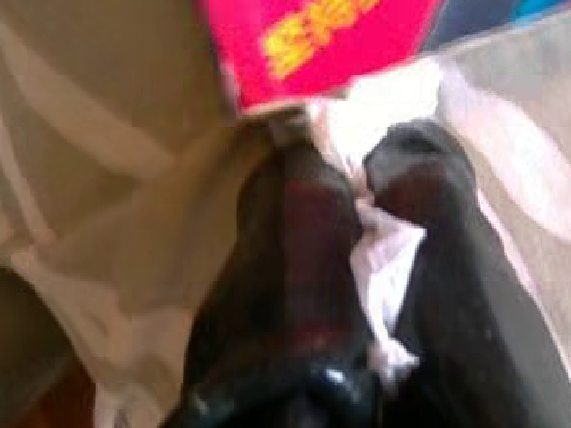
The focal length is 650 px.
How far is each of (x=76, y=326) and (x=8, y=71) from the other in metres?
0.04

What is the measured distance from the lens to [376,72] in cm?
8.0

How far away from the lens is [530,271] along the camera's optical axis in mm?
90

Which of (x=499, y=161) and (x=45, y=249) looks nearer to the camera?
(x=499, y=161)

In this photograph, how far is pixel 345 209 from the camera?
7.8cm

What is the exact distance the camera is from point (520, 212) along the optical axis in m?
0.09

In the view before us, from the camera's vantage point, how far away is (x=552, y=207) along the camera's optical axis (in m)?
0.09

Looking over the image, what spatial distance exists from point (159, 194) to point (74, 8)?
30 millimetres

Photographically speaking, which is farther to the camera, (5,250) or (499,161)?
(5,250)

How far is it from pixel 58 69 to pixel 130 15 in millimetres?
19

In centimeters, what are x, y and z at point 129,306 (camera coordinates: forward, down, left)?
(10.8, 1.5, 2.5)

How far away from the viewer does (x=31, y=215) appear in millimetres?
117

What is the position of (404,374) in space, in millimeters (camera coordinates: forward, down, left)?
(59, 15, -11)

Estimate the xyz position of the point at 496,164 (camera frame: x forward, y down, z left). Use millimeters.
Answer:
(88, -7, -29)

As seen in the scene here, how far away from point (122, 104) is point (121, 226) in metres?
0.02

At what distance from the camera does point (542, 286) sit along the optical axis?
9.0 cm

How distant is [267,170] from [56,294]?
51 millimetres

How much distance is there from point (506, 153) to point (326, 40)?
30 mm

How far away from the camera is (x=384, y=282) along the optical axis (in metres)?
0.07

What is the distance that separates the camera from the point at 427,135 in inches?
3.60
